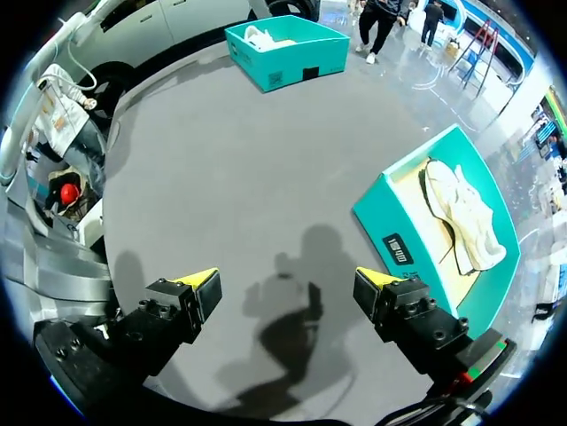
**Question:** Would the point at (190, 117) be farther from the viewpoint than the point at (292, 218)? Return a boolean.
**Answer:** True

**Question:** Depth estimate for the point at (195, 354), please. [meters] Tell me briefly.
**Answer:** 0.260 m from the camera.

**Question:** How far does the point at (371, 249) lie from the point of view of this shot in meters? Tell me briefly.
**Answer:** 0.321 m from the camera.

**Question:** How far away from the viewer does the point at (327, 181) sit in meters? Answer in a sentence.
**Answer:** It's 0.370 m away.

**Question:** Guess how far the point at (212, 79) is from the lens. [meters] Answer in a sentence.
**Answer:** The camera is 0.522 m from the point at (212, 79).

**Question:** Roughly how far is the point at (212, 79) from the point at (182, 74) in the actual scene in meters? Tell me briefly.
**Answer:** Best guess: 0.222 m.

